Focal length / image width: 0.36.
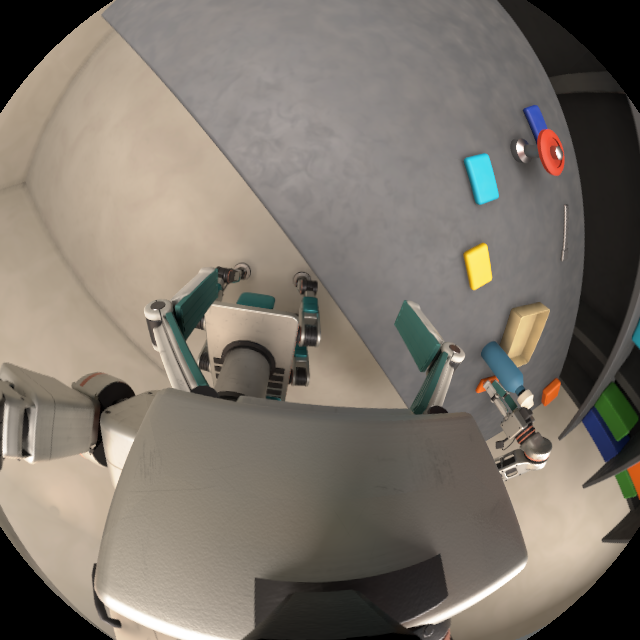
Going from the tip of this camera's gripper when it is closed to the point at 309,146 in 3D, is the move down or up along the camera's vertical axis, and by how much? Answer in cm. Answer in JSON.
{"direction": "up", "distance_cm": 23.8}

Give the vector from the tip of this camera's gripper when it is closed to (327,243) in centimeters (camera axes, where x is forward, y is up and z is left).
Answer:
(18.6, 10.6, -1.8)

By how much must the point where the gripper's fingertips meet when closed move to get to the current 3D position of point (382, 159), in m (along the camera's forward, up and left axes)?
(0.111, 0.228, -0.102)

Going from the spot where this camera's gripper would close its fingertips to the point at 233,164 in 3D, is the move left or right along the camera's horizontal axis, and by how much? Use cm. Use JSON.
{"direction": "left", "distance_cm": 12.6}

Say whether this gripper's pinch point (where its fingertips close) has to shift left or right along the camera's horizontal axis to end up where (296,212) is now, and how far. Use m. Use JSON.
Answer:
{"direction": "left", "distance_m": 0.030}

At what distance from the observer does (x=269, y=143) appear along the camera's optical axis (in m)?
0.264

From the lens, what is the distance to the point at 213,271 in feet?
0.486

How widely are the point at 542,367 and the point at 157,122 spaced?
2127mm

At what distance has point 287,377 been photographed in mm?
815

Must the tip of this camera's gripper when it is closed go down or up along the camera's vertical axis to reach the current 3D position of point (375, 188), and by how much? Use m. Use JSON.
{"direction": "up", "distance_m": 0.187}

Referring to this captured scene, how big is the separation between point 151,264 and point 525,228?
1642 millimetres

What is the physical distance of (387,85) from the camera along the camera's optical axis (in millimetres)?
209

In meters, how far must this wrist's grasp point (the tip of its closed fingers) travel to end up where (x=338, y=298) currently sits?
0.246

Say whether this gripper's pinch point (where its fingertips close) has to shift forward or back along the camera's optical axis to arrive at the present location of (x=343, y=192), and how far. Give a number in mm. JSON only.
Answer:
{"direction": "forward", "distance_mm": 141}

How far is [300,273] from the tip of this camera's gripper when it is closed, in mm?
1020

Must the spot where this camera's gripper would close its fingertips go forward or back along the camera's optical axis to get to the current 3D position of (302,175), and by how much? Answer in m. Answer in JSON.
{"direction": "forward", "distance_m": 0.124}

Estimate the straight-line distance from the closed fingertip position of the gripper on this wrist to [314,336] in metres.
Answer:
0.633

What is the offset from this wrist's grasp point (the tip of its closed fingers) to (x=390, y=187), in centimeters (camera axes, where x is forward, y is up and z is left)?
(13.6, 19.1, -11.7)

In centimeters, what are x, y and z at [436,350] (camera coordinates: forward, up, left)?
(12.9, -1.9, -7.2)

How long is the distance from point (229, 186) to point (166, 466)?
1177 millimetres
